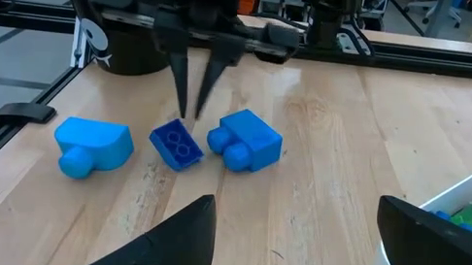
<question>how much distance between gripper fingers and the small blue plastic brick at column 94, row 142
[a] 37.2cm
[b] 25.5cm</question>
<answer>[b] 25.5cm</answer>
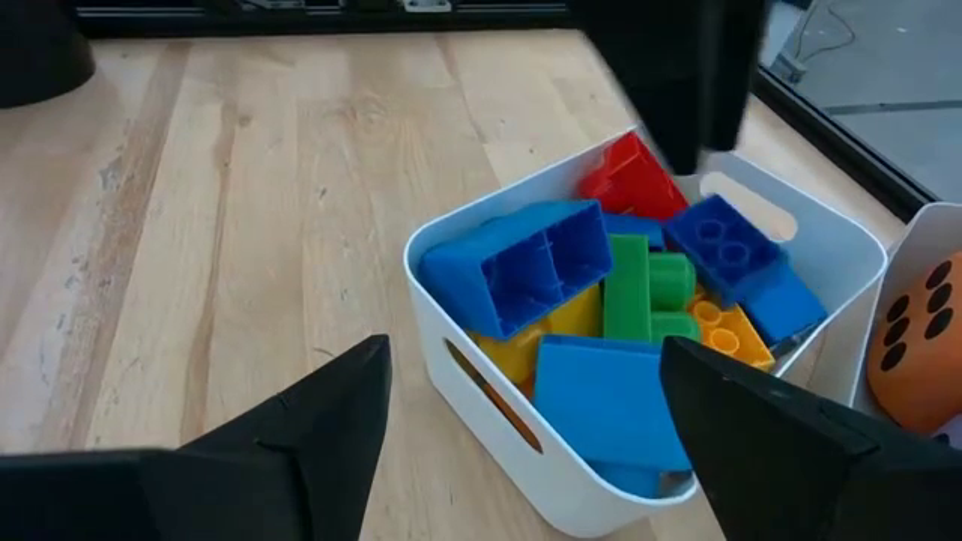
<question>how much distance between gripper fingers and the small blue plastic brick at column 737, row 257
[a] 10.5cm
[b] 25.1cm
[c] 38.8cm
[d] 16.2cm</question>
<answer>[d] 16.2cm</answer>
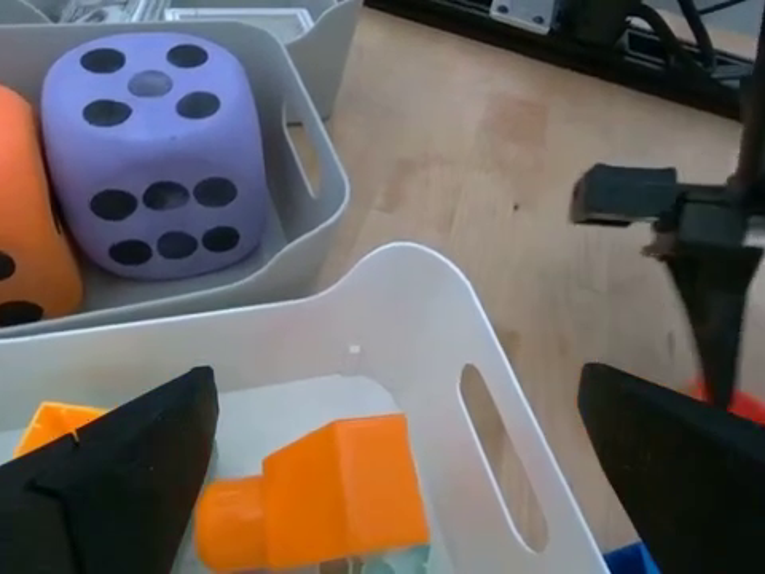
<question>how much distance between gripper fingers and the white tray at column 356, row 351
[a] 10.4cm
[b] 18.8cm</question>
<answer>[a] 10.4cm</answer>
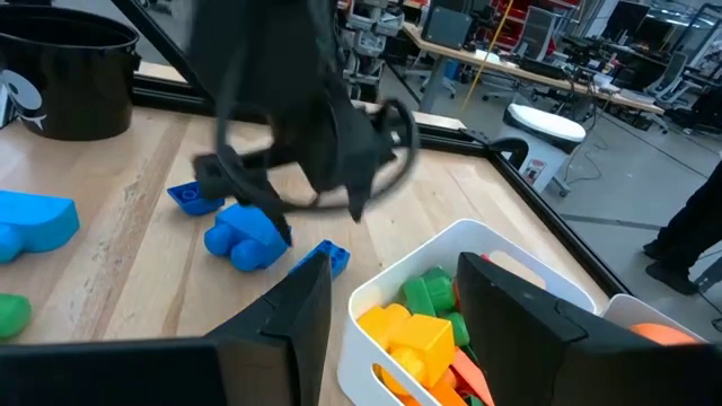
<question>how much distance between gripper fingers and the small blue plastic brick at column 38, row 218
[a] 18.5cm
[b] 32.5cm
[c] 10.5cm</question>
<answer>[b] 32.5cm</answer>
